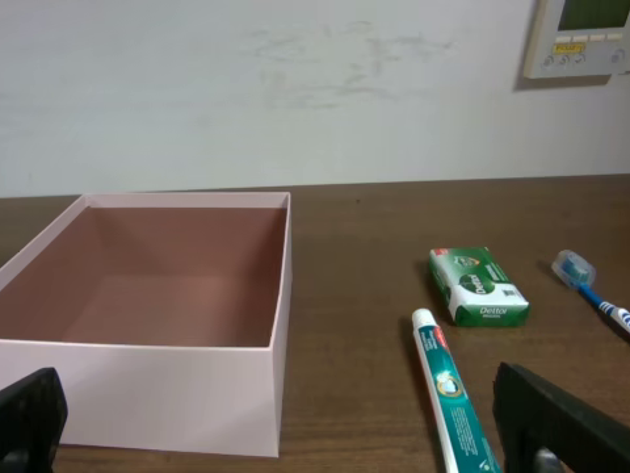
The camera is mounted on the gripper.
In a per-half count of items, which half's total, right or left, does the blue toothbrush at [574, 270] not add to?
Options: left | right
Answer: left
With two side-by-side cameras at this spot, which would have the smaller pixel offset between views: the blue toothbrush at [574, 270] or the toothpaste tube at [465, 447]?
Options: the toothpaste tube | the blue toothbrush
Answer: the blue toothbrush
Seen from the camera, does reaching the toothpaste tube at [465, 447] from its left put the hand between the blue toothbrush at [574, 270] and the toothpaste tube at [465, 447]?
Options: yes | no
Answer: no
Of two statements, 'the toothpaste tube at [465, 447] is left of the centre' and 'the toothpaste tube at [465, 447] is right of the centre', which is false, the first or the second?
Options: the second | the first
Answer: the first
If a robot cleared objects in order of distance from the camera, nearest first, would the blue toothbrush at [574, 270] be cleared before the toothpaste tube at [465, 447]?
Options: no | yes
Answer: no
